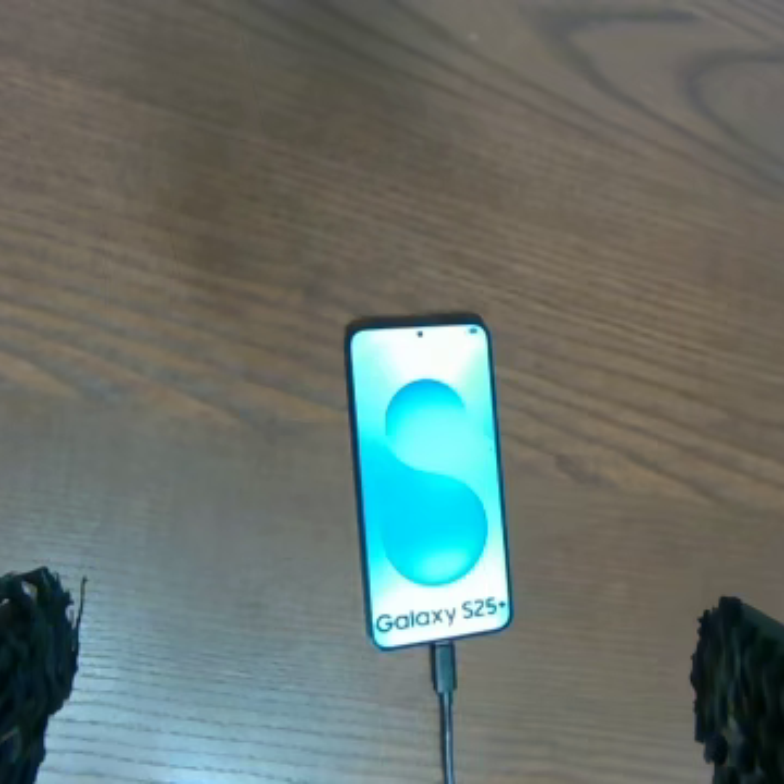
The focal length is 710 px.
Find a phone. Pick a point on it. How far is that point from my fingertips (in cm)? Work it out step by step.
Where the fingertips would meet: at (377, 643), depth ≈ 9.5 cm
Phone: at (419, 358), depth ≈ 35.5 cm
Forward = object depth - fingertip depth = 35.5 - 9.5 = 26.0 cm
Right of the fingertips ≈ 1.8 cm
Down from the fingertips ≈ -5.1 cm
Total distance = √(forward² + right² + down²) = √(26.0² + 1.8² + (-5.1)²) = 26.6 cm
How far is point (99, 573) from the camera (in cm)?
31.6
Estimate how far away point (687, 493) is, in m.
0.41
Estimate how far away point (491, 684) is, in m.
0.37
